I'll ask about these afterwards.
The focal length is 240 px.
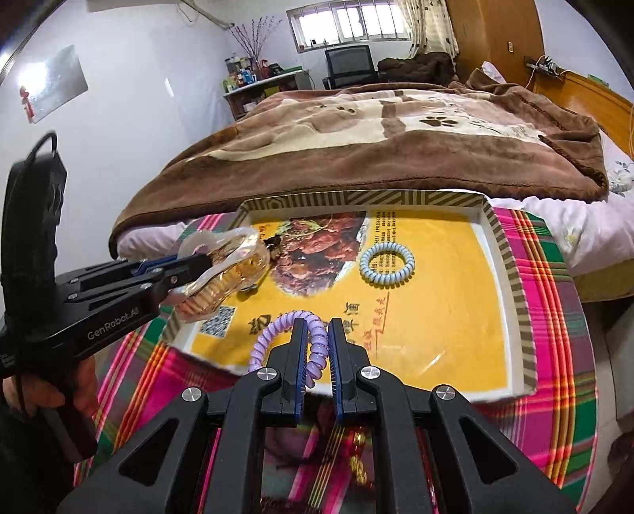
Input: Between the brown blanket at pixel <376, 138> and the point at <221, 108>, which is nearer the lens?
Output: The brown blanket at pixel <376, 138>.
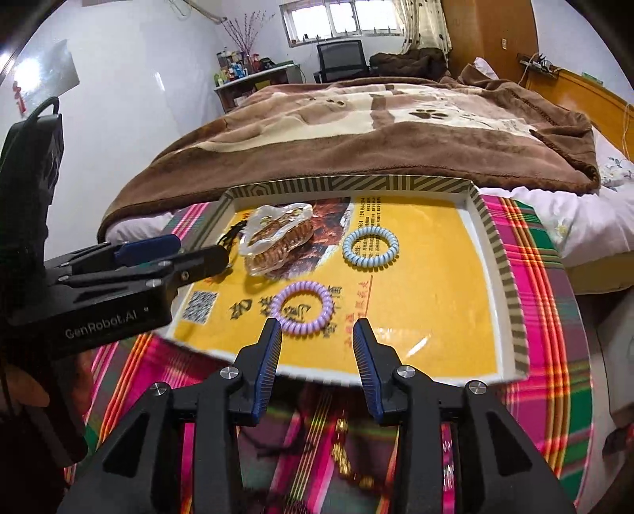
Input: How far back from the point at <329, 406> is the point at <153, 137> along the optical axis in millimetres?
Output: 1059 mm.
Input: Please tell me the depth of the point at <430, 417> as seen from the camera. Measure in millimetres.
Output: 55 mm.
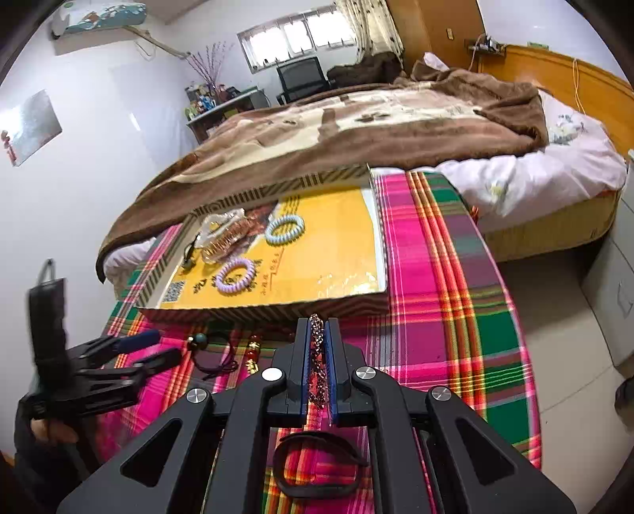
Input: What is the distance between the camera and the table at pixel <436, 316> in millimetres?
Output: 188 mm.
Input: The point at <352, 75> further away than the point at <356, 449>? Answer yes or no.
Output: Yes.
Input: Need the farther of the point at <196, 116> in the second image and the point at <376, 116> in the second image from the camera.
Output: The point at <196, 116> in the second image.
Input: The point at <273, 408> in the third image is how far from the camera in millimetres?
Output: 65 mm.
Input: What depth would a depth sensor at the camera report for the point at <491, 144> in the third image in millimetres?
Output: 460 mm.
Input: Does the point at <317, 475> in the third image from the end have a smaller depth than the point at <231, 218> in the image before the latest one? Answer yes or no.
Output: Yes.
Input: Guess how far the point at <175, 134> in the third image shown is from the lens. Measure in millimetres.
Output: 1742 mm.
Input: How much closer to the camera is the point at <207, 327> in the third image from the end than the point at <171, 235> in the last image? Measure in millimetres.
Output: 216 mm.
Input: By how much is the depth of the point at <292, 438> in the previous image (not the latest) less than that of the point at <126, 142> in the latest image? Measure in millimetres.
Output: 1071 mm.
